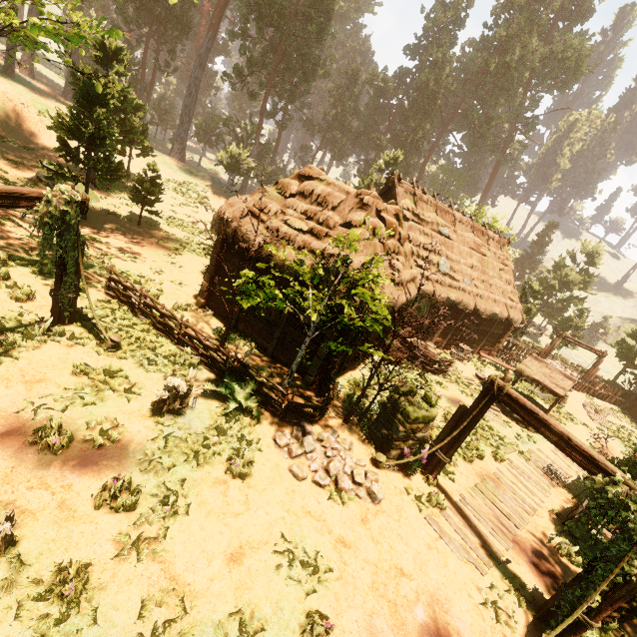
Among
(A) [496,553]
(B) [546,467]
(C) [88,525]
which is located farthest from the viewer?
(B) [546,467]

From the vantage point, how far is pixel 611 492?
19.2 ft

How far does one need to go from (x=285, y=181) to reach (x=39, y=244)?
32.0 feet

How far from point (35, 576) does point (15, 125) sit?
110 feet

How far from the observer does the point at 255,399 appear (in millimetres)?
8820

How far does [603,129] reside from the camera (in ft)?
255

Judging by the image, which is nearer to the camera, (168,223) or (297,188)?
(297,188)

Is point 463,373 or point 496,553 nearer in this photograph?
point 496,553

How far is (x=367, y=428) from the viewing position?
1014 centimetres

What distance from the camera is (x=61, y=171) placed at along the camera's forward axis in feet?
47.4

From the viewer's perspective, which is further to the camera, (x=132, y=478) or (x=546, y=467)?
(x=546, y=467)

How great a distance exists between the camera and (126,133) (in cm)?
2167

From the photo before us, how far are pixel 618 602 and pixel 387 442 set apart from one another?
16.4ft

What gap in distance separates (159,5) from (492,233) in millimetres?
46013

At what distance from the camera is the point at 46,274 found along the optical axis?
10.6m

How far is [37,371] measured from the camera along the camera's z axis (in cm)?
716

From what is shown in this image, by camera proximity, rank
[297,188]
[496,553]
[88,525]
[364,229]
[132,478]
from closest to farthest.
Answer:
[88,525]
[132,478]
[496,553]
[364,229]
[297,188]

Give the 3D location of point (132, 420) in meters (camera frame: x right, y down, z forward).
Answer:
(-4.09, 2.25, 7.02)

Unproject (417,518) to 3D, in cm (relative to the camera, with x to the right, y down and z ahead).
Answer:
(242, 488, 778)

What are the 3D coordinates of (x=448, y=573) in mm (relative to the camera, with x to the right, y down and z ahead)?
(2773, 5428, 6789)

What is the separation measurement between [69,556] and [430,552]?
6786 millimetres

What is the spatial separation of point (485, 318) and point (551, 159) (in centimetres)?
7733

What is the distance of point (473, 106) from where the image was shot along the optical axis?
1996 inches
